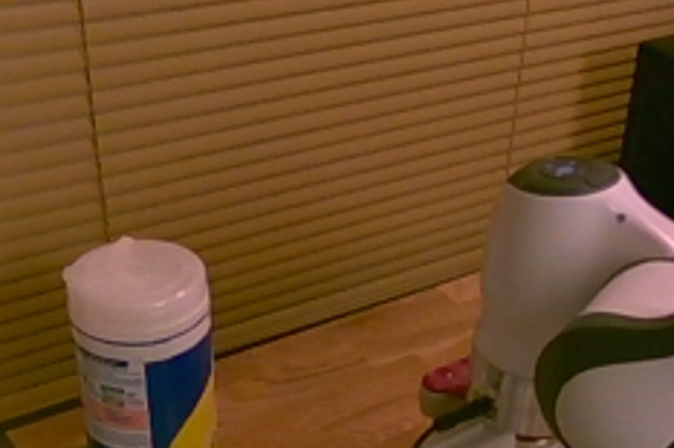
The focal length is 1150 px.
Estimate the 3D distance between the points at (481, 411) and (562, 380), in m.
0.143
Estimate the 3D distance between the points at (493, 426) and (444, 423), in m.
0.043
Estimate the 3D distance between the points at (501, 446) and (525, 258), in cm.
14.5
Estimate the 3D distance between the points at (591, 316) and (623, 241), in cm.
7.4
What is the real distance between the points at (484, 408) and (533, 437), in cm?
4.5
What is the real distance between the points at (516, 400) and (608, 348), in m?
0.152
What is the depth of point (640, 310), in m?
0.632
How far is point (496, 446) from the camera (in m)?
0.775
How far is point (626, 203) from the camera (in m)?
0.692
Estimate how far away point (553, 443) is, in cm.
82.3
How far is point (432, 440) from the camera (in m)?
0.750
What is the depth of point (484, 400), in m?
0.770
